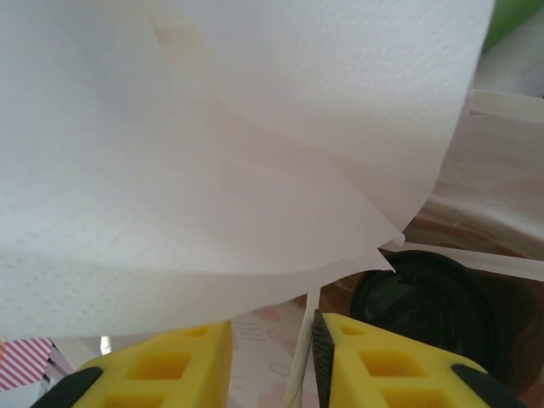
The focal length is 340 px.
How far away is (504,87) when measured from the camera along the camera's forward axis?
0.978 ft

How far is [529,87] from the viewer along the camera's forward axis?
11.35 inches

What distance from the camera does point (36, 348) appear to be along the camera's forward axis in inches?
23.04

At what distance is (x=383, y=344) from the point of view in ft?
0.231

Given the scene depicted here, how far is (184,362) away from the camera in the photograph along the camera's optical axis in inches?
2.74

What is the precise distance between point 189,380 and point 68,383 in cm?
2.1

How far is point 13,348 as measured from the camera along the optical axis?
55.3 centimetres

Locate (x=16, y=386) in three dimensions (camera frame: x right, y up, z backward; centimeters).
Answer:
(-43.0, -31.0, -56.8)

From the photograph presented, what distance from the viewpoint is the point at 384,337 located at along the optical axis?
2.87 inches

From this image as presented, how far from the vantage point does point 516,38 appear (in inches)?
11.80

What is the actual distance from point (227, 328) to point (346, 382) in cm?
3.6

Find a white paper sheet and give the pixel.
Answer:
[212,127]

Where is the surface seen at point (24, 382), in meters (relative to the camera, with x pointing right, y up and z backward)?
(-0.424, -0.309, -0.577)

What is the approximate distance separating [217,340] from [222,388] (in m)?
0.014

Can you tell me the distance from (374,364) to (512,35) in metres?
0.359
